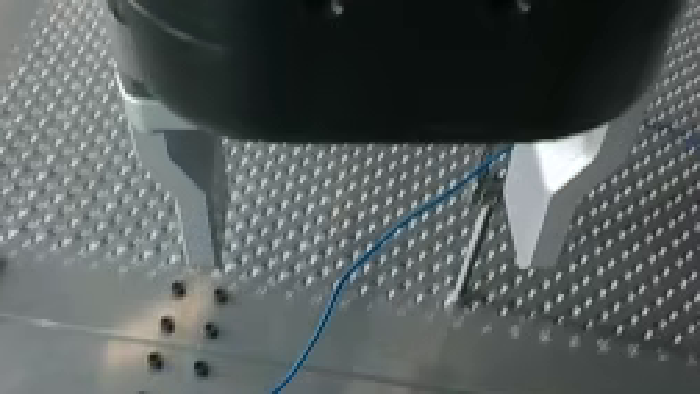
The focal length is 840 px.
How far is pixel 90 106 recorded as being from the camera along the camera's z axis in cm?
70.7

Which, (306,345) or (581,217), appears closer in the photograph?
(306,345)

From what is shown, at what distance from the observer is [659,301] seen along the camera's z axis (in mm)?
623

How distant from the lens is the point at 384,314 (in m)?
0.591

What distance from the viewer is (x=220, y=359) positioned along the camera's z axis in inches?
21.76

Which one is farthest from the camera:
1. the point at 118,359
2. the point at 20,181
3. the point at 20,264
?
the point at 20,181

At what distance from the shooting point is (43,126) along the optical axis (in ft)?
2.251

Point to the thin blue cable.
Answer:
[329, 303]

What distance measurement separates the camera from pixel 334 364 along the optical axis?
1.833 ft

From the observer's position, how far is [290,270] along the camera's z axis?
60.9 centimetres

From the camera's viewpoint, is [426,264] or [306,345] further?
[426,264]

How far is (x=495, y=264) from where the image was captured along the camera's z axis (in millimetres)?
630

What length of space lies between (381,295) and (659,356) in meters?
0.193

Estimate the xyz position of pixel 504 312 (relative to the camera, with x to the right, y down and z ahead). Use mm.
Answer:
(109, 82, 602)

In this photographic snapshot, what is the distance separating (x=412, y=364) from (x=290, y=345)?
0.083 metres

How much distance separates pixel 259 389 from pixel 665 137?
426 millimetres

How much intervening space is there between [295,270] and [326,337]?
0.061 meters

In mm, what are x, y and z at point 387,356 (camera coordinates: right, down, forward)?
(25, 107, 567)
